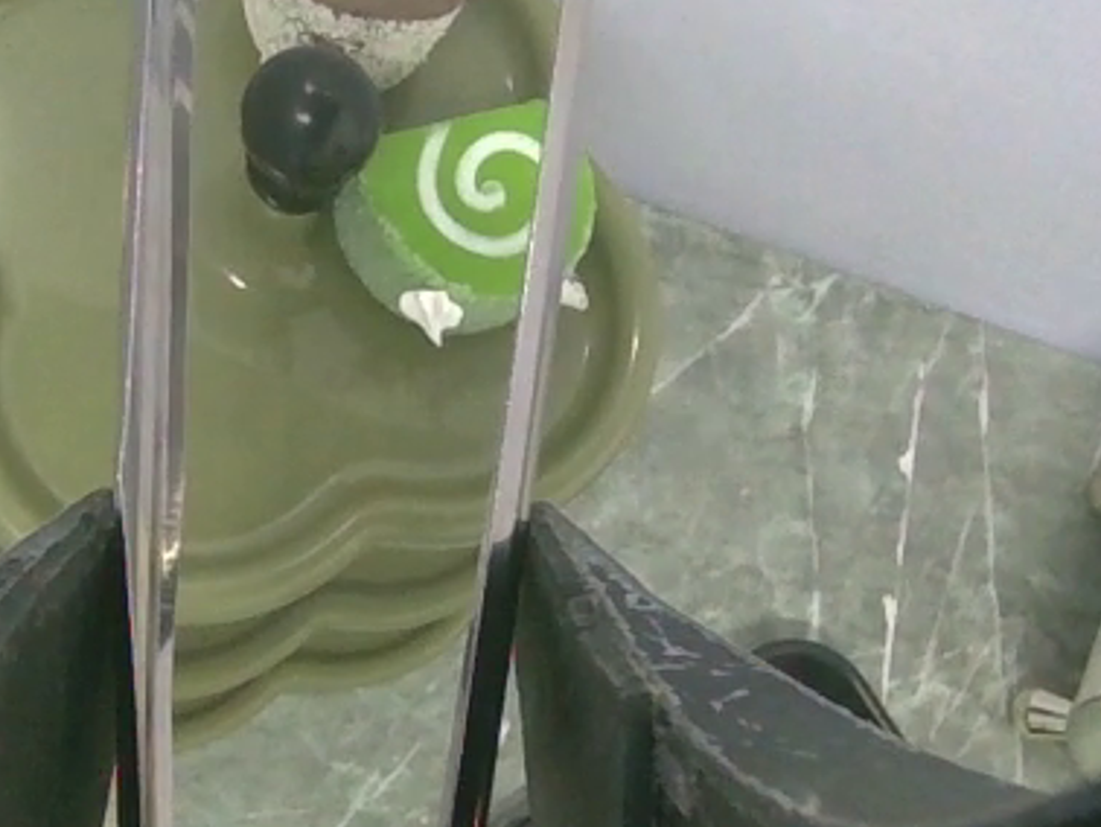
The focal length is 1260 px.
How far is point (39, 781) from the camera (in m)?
0.106
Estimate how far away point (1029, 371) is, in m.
0.657
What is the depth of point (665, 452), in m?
0.598
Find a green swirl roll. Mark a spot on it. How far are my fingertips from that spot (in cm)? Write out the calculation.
Where the fingertips would meet: pixel (323, 514), depth: about 14.9 cm
Green swirl roll: pixel (435, 211), depth: about 29.4 cm
Forward = object depth - fingertip depth = 29.4 - 14.9 = 14.5 cm
Right of the fingertips: about 2.0 cm
Down from the fingertips: about -5.4 cm
Straight-line distance = sqrt(forward^2 + right^2 + down^2) = sqrt(14.5^2 + 2.0^2 + (-5.4)^2) = 15.6 cm
